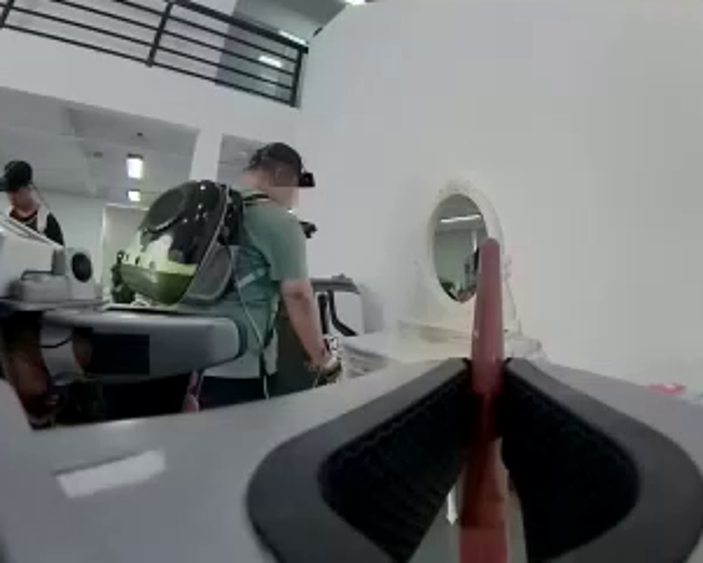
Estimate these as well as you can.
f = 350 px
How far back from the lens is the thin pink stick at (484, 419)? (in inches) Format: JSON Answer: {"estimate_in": 4.2}
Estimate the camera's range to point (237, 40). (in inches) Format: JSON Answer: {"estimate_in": 140.0}
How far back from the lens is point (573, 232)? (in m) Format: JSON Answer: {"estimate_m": 1.221}
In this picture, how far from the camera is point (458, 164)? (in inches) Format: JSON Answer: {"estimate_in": 69.2}
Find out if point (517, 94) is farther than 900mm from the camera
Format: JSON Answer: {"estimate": true}
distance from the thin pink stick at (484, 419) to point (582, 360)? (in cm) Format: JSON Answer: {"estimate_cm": 143.6}
